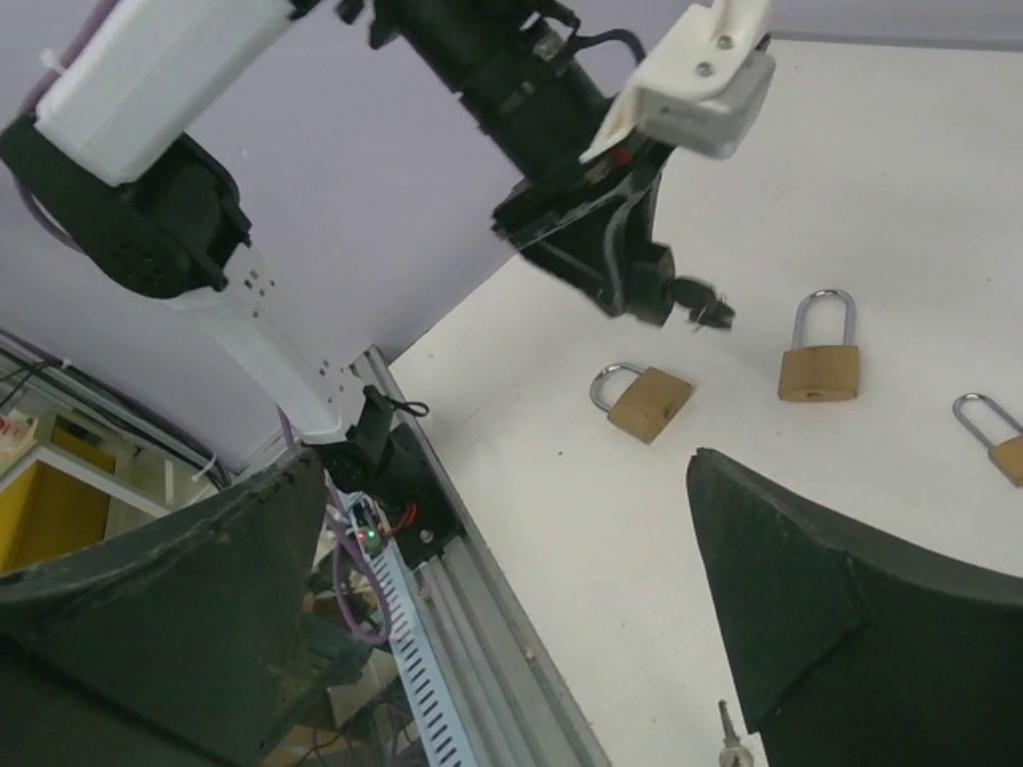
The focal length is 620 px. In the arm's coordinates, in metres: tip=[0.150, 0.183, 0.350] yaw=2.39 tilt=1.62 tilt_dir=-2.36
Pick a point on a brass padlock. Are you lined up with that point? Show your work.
Brass padlock: at (819, 374)
Where the gripper would land, going straight down: (815, 753)
Error right in the image ≈ 0.086 m
Error up in the image ≈ 0.252 m
Image right, in the arm's axes = (cos(yaw), sin(yaw)) = (cos(2.39), sin(2.39)) = (-0.731, 0.683)
Image up, in the arm's axes = (-sin(yaw), cos(yaw)) = (-0.683, -0.731)
Move = error right × image right + error up × image up = 0.086 × (-0.731, 0.683) + 0.252 × (-0.683, -0.731) = (-0.235, -0.125) m
New position = tip + move = (0.150, 0.183) + (-0.235, -0.125) = (-0.085, 0.058) m
Distance to move = √((-0.235)² + (-0.125)²) = 0.266 m
Lined up (within 0.02 m)? 0.266 ≥ 0.02, so no
